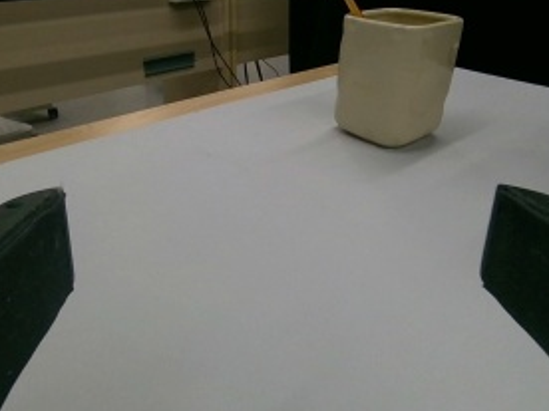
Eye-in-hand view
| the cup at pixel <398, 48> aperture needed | 10 centimetres. |
